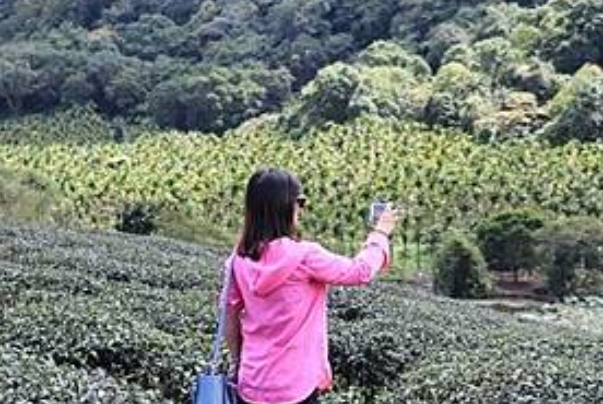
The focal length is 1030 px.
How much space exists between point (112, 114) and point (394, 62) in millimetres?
14154

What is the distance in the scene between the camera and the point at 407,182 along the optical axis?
92.9 feet

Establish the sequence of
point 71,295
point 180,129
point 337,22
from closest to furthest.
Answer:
point 71,295, point 180,129, point 337,22

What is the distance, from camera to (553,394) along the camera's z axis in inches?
191

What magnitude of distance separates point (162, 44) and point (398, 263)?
35665mm

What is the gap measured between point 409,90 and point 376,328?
117 ft

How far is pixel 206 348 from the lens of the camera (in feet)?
19.7

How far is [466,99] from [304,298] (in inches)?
1443

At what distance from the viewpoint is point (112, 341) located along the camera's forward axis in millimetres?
5665

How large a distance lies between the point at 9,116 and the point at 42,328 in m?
46.3

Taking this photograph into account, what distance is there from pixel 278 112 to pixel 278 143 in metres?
10.1

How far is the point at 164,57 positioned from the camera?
5560cm

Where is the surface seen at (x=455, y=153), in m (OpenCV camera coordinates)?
(4.71, -1.47, 31.48)

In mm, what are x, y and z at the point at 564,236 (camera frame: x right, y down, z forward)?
(5828, 770, 22819)

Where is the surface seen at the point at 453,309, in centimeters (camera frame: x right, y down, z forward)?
(166, 117, 1133)

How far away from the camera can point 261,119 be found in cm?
4613

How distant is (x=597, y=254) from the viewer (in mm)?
22943

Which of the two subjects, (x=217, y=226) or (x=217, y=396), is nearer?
(x=217, y=396)

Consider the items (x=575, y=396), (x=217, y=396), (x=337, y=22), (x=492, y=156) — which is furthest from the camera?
(x=337, y=22)

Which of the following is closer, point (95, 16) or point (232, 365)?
point (232, 365)

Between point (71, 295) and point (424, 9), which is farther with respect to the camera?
point (424, 9)

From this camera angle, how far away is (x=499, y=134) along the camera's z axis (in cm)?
3614

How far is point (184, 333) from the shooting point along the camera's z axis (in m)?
6.54
